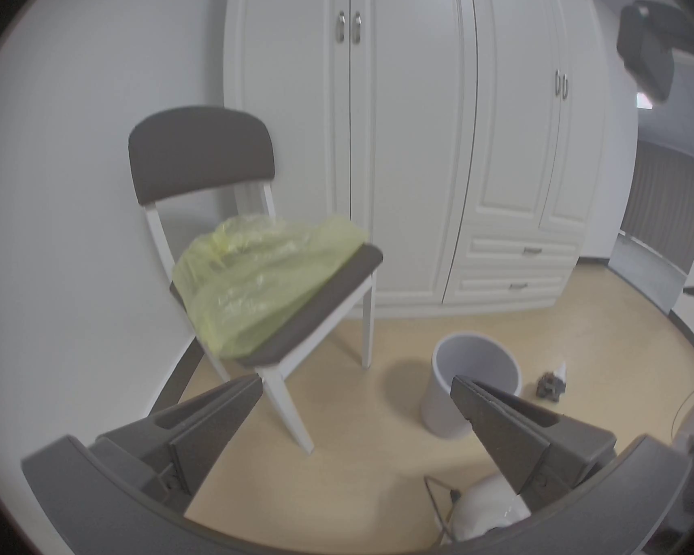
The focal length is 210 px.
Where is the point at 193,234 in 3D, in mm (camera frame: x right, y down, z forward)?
(-588, -163, 693)

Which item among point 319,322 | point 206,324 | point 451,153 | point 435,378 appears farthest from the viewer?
point 451,153

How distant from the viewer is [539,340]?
0.716m

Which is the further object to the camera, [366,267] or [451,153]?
[451,153]

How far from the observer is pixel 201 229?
72.4cm

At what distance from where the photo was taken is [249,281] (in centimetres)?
24.8

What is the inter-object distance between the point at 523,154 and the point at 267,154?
862 mm

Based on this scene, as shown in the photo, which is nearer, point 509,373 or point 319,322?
point 319,322

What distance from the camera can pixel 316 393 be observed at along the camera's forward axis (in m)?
0.622

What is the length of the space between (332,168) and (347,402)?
72.6cm

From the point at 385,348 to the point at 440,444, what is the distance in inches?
15.54

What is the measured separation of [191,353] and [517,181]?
4.496 feet

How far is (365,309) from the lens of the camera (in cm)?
57.8

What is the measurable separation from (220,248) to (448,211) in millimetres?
692

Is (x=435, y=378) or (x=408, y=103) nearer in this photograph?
(x=435, y=378)

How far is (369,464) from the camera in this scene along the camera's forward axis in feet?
1.415

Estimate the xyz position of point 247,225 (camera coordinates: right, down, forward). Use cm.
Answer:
(-22.9, -11.8, 45.0)

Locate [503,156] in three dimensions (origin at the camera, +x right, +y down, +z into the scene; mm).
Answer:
(533, -418, 544)

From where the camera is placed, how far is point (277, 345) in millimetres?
242

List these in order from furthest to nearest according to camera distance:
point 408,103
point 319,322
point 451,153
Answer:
point 451,153 > point 408,103 > point 319,322

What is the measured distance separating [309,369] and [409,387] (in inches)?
13.78

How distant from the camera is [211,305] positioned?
22.2cm

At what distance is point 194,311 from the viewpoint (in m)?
0.228
